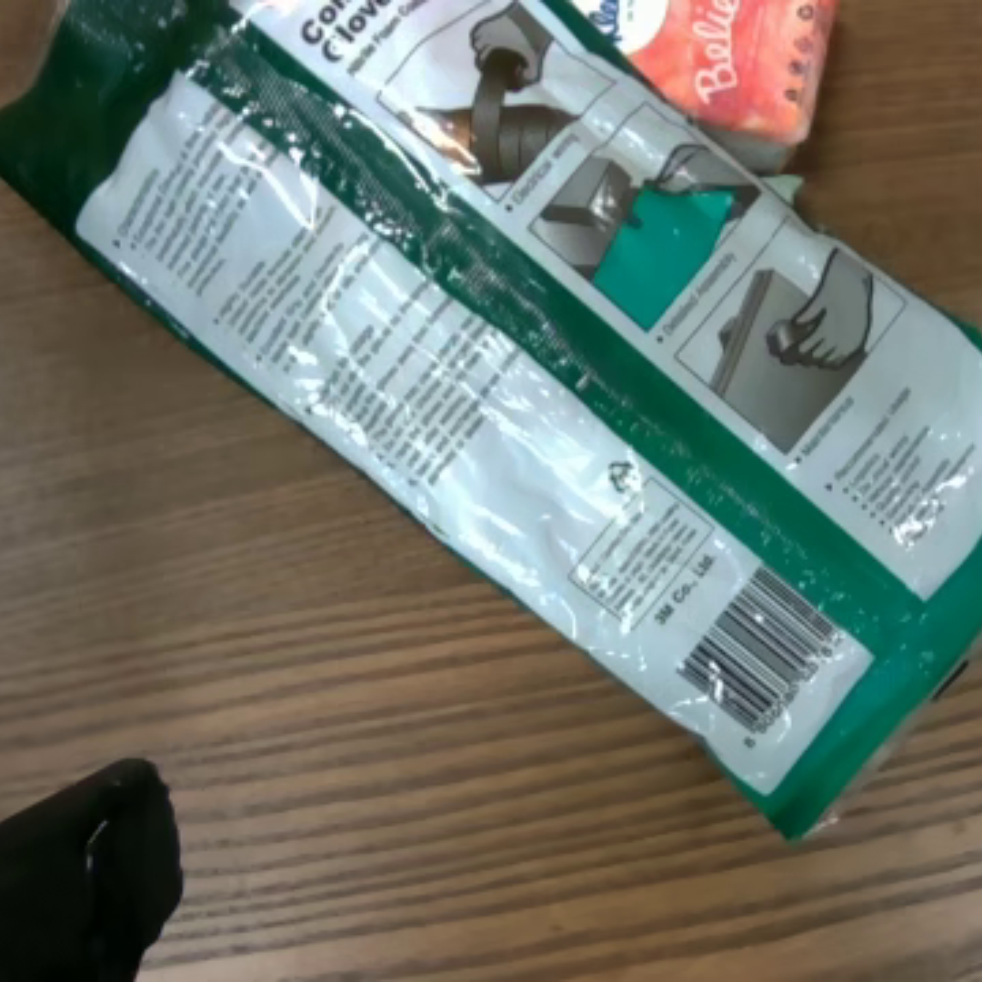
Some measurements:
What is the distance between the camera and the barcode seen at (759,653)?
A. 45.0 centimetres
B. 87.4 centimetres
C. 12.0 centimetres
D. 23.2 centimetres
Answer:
D
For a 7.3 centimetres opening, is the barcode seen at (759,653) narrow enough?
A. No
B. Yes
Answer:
B
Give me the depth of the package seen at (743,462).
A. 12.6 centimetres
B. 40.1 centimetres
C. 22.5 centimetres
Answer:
C
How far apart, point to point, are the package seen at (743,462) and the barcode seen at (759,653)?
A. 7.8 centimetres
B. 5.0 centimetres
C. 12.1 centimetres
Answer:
B
